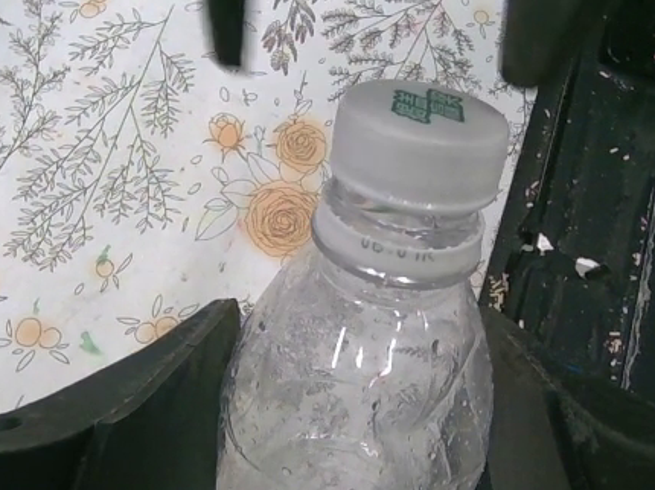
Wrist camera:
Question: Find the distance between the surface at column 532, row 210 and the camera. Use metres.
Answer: Roughly 0.331 m from the viewpoint.

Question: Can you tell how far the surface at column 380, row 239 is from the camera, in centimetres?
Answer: 9.9 cm, roughly.

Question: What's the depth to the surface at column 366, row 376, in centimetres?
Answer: The surface at column 366, row 376 sits about 10.6 cm away.

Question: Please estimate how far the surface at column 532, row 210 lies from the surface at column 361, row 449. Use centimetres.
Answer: It comes to 25.5 cm.

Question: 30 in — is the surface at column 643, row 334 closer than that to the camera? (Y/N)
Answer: Y

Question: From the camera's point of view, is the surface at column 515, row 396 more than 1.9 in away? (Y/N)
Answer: Y

